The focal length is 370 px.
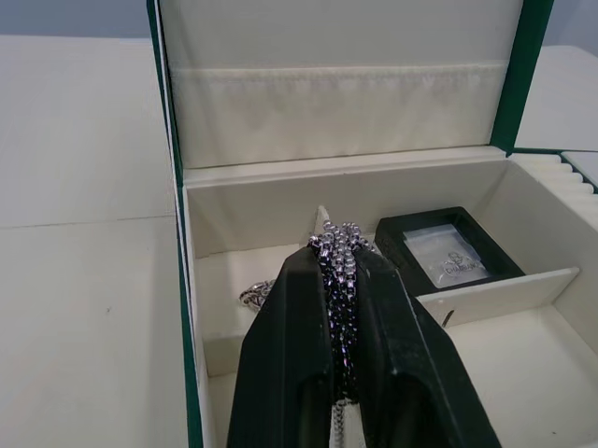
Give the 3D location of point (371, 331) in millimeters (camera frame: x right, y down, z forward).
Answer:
(13, 19, 64)

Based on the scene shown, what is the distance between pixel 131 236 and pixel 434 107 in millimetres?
223

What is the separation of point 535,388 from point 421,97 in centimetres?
17.8

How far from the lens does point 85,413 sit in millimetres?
169

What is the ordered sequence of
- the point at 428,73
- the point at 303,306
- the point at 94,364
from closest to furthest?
the point at 303,306
the point at 94,364
the point at 428,73

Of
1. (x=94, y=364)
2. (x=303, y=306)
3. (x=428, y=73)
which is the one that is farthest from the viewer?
(x=428, y=73)

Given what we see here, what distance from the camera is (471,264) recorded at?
0.24 m

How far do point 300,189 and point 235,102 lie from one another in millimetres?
60

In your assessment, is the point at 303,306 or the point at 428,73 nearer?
the point at 303,306

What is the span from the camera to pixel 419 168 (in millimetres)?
230

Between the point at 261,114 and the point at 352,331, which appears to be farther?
the point at 261,114

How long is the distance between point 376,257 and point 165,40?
0.17 m

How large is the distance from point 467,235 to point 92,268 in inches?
9.83

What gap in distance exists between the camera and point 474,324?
0.688 ft

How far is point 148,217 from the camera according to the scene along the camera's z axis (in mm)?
269

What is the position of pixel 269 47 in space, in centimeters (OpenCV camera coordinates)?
(-1.6, -9.6, 19.8)

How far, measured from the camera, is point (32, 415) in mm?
167

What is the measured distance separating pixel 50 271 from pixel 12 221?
0.06m

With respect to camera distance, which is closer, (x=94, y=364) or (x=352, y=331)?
(x=352, y=331)

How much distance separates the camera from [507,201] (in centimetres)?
25.0

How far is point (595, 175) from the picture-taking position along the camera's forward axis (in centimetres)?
31.6

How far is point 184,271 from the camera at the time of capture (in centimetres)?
15.4

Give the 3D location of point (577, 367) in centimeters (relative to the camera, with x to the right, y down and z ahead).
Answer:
(15.3, 7.9, 19.9)
